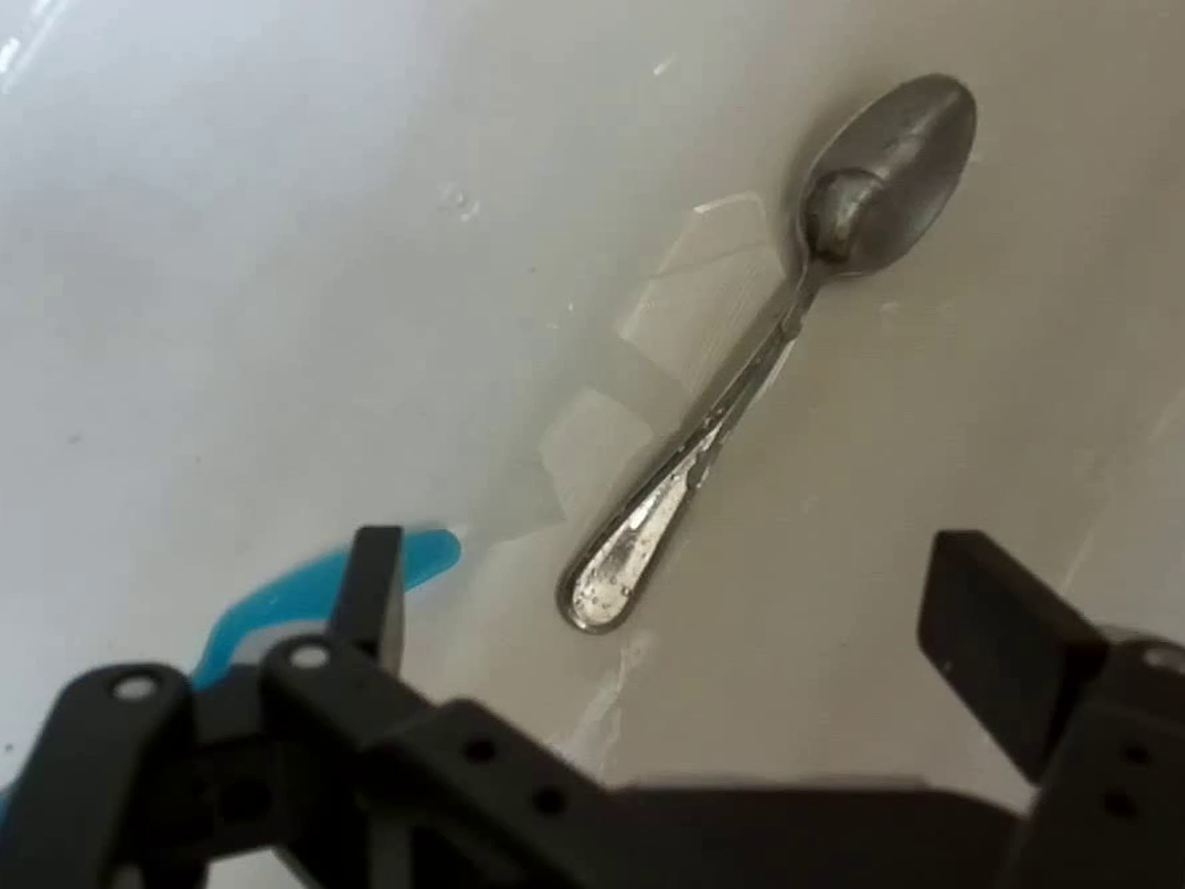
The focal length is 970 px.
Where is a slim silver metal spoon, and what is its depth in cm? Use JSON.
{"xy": [747, 381], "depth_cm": 30.2}
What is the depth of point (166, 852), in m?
0.11
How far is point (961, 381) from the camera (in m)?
0.32
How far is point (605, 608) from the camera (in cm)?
29.9
